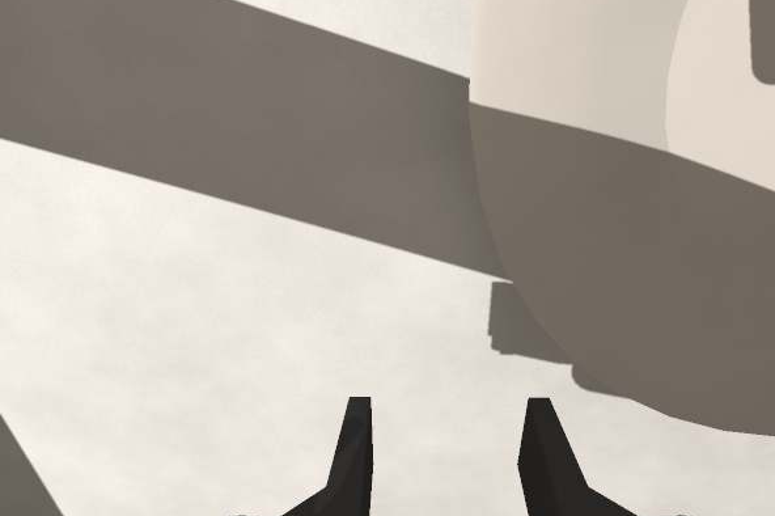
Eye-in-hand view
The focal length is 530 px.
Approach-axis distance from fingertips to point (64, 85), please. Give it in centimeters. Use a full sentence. The approach depth from the fingertips to point (64, 85) is about 6.5 cm.
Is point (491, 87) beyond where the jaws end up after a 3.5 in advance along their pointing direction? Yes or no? no
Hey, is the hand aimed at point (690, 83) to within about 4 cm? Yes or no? no
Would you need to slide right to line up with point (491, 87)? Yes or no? yes
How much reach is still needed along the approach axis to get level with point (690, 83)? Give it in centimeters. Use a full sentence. The approach depth from the fingertips to point (690, 83) is about 6.0 cm.
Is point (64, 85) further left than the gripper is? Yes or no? yes
